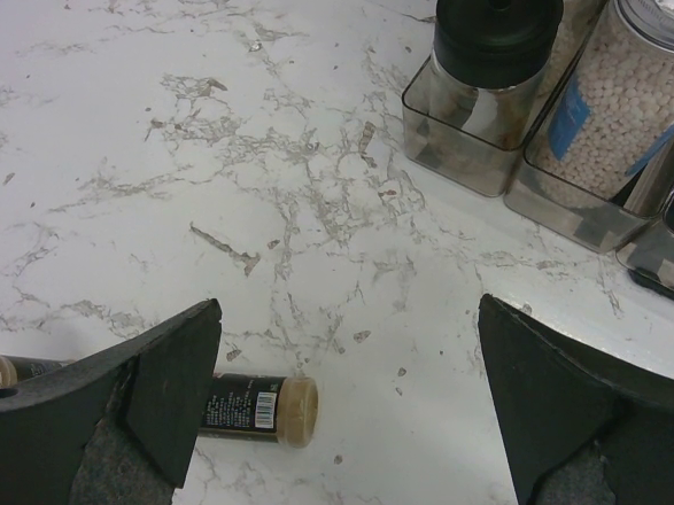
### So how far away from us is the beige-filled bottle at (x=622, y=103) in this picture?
20.2 centimetres.

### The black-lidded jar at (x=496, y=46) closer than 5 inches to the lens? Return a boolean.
False

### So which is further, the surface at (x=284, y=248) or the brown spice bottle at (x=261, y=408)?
The surface at (x=284, y=248).

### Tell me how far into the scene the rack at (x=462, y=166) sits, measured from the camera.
28.9 centimetres.

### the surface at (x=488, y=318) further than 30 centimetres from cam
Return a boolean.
False

